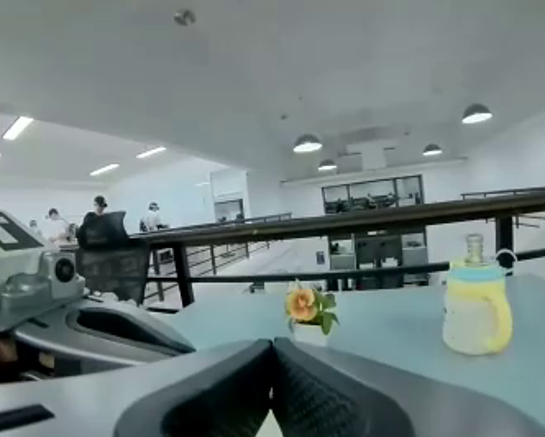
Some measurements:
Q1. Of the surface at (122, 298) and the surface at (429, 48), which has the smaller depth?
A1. The surface at (122, 298).

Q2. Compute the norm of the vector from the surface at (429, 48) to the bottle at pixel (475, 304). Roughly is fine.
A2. 4.5 m.

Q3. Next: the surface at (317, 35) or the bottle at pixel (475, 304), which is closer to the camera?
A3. The bottle at pixel (475, 304).

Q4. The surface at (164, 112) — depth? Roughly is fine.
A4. 3.1 m.

